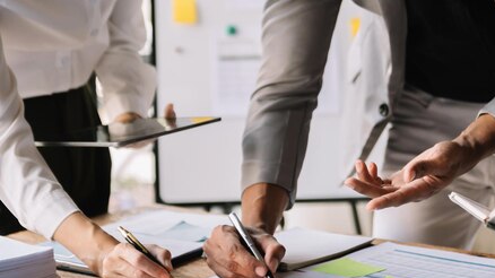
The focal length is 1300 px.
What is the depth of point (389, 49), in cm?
182.1
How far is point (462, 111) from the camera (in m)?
1.867
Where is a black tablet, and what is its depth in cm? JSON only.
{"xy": [126, 131], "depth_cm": 159.8}
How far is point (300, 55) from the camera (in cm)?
175.1
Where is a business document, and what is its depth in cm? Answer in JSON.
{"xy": [449, 271], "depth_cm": 148.8}
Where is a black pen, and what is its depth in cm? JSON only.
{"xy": [253, 250], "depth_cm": 145.9}
